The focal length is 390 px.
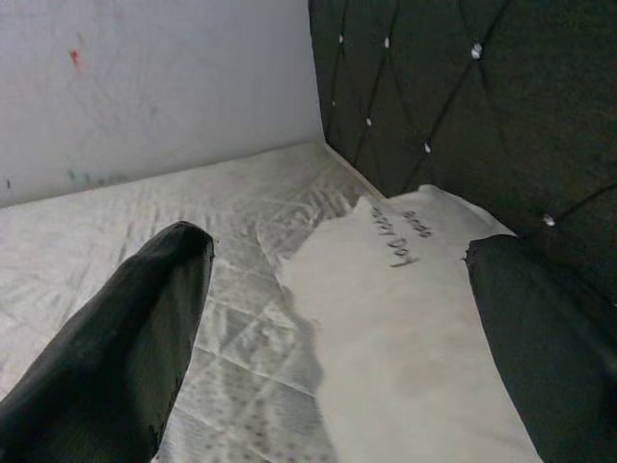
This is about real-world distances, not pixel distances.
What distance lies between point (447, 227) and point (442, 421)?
0.270m

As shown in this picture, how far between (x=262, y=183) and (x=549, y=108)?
0.821 m

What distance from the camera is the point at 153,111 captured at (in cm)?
126.2

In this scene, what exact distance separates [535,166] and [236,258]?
1.910ft

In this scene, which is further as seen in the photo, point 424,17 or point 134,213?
point 134,213

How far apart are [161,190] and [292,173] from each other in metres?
0.415

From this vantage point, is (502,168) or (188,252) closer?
(188,252)

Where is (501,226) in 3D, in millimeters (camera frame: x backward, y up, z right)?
(-562, 2, 277)

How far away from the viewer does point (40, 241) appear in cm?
103.1

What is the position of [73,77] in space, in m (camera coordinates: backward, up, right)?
(-1.173, 0.449, -0.706)

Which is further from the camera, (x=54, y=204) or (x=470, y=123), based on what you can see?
(x=54, y=204)

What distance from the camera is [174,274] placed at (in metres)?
0.076

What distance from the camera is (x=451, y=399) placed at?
1.095ft

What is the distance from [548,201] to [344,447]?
376 mm

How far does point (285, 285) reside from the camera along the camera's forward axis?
65.7cm

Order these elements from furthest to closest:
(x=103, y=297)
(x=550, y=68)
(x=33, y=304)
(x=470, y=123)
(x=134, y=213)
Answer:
(x=134, y=213) > (x=33, y=304) > (x=470, y=123) > (x=550, y=68) > (x=103, y=297)

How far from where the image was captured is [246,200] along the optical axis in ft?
3.541

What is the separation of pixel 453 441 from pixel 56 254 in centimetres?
98.3

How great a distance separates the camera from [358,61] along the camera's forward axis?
0.940m

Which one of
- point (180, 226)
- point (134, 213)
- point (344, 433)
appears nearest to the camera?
point (180, 226)

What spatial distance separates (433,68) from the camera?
0.652m

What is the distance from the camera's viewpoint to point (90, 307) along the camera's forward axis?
0.209 feet

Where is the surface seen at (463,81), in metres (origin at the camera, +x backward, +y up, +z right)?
(-0.589, 0.219, 0.232)
